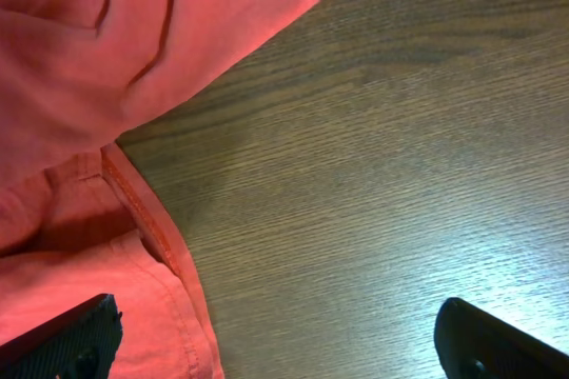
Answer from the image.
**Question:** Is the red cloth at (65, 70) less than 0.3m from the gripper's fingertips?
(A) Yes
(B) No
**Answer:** A

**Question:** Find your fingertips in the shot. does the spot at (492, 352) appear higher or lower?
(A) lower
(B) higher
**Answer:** A

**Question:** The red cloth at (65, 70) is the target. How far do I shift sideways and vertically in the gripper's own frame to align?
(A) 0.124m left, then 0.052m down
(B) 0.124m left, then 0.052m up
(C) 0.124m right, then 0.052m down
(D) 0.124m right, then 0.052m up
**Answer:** B

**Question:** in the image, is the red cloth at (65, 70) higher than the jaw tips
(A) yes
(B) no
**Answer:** A

